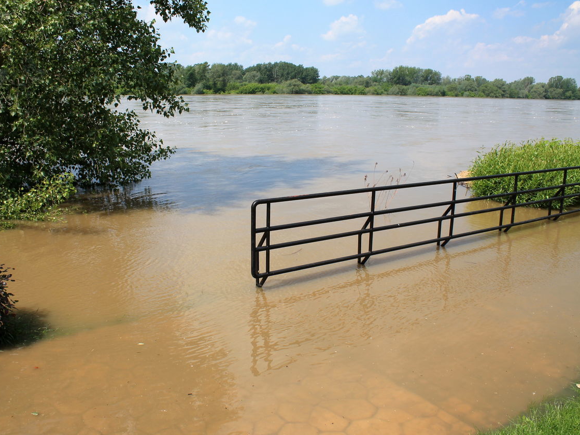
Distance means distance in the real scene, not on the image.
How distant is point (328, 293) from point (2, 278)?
3.80 meters

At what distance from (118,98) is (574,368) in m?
9.65

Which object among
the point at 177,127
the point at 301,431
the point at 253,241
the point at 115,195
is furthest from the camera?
the point at 177,127

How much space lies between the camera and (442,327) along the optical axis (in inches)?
226

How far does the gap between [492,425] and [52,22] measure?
9590 millimetres

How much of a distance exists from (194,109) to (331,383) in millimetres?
53161

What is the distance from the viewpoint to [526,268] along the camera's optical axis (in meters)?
7.80

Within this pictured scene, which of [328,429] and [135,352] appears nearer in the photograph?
[328,429]

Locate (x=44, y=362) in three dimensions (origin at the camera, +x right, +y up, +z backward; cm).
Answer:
(-234, -138, -489)

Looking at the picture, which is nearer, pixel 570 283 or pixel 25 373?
pixel 25 373

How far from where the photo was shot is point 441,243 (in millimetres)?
8991

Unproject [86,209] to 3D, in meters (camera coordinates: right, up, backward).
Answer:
(-4.73, 0.18, -11.95)

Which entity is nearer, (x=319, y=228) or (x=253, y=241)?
(x=253, y=241)

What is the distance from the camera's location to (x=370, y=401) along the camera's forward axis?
434 cm

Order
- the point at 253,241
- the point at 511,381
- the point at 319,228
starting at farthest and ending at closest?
the point at 319,228 > the point at 253,241 > the point at 511,381

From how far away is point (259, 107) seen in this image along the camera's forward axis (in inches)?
2381

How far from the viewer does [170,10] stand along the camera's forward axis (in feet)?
42.6

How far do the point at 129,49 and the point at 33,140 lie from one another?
283 cm

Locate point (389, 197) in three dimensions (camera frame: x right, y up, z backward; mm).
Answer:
(2716, 552, -14206)

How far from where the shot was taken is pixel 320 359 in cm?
503

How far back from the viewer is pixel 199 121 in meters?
39.4

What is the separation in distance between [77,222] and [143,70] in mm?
3513

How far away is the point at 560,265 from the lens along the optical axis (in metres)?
8.01
